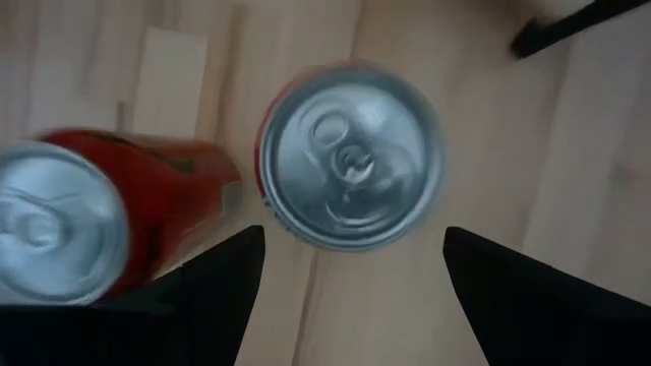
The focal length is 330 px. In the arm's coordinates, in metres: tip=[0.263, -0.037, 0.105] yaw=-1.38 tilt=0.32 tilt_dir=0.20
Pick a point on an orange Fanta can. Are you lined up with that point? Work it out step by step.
Orange Fanta can: at (350, 158)
Spot straight below the gripper: (358, 243)
Offset right in the image ≈ -0.003 m
Offset up in the image ≈ 0.028 m
Image right, in the arm's axes = (cos(yaw), sin(yaw)) = (cos(-1.38), sin(-1.38)) = (0.190, -0.982)
Image up, in the arm's axes = (-sin(yaw), cos(yaw)) = (0.982, 0.190)
Move = offset right × image right + offset up × image up = -0.003 × (0.190, -0.982) + 0.028 × (0.982, 0.190) = (0.027, 0.008) m
Goal = tip + move = (0.263, -0.037) + (0.027, 0.008) = (0.290, -0.029) m
Length of the move = √(0.027² + 0.008²) = 0.028 m
Lined up (within 0.02 m)? 0.028 ≥ 0.02, so no
